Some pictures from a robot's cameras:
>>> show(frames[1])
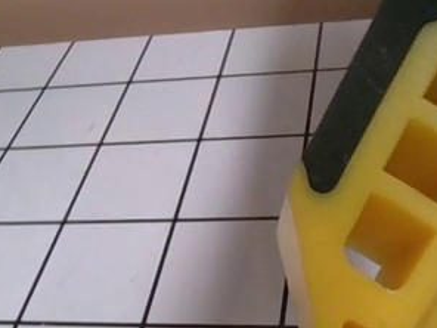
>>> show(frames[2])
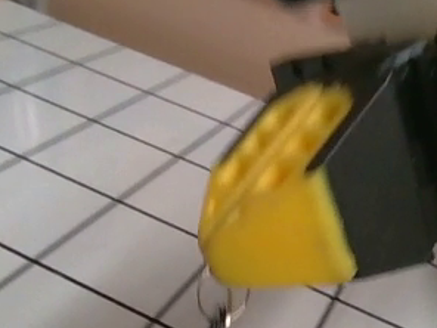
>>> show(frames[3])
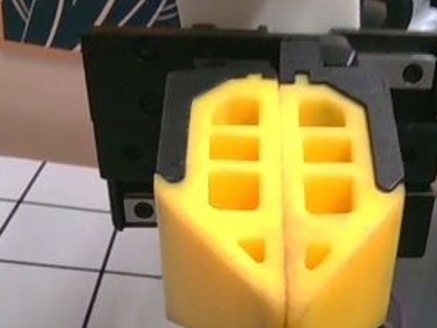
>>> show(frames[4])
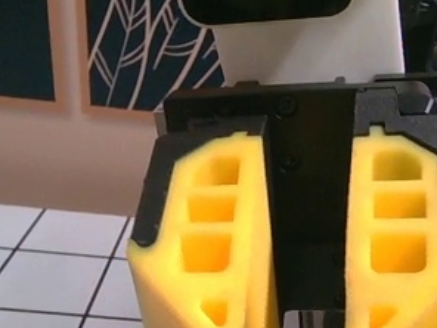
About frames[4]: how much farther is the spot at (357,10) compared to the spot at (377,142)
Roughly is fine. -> 1 in.
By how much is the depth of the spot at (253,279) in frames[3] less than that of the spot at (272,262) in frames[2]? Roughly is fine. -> 2 in.
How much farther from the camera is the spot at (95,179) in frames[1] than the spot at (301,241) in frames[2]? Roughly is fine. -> 16 in.
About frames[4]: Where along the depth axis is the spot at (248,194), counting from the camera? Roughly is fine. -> 5 in.
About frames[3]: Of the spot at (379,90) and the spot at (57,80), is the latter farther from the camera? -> Yes.
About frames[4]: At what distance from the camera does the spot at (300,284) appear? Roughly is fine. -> 7 in.
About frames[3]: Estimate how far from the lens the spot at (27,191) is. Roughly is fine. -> 25 in.
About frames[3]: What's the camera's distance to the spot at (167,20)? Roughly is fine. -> 27 in.
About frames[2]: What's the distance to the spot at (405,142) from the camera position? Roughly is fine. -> 6 in.
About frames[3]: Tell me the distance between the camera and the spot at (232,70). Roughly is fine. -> 6 in.
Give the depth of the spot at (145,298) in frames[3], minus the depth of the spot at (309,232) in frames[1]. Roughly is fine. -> 16 in.
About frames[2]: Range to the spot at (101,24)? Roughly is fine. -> 35 in.
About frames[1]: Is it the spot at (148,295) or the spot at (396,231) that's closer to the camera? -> The spot at (396,231).
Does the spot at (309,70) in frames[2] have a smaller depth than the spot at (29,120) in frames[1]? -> Yes.
